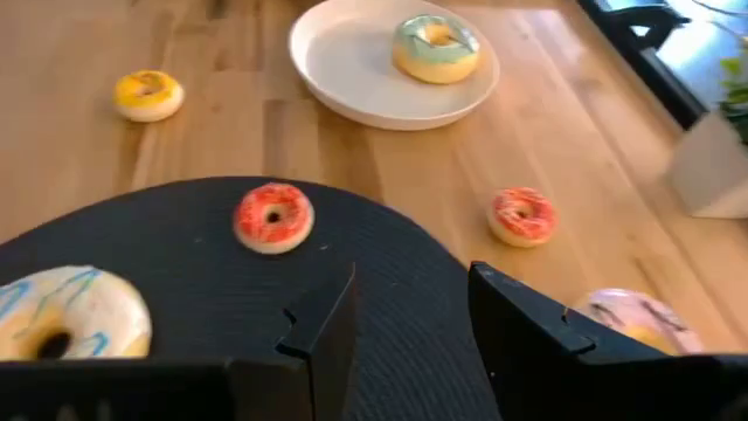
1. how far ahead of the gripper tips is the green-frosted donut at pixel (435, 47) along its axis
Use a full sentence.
Along where the gripper points, the separation between its tips and the green-frosted donut at pixel (435, 47) is 10.8 in.
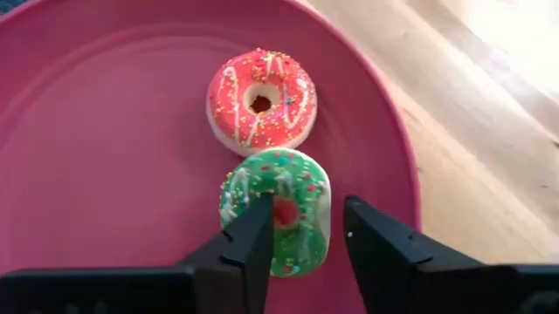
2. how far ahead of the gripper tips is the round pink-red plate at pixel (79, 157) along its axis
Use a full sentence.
Along where the gripper points, the separation between its tips and the round pink-red plate at pixel (79, 157) is 0.7 in.
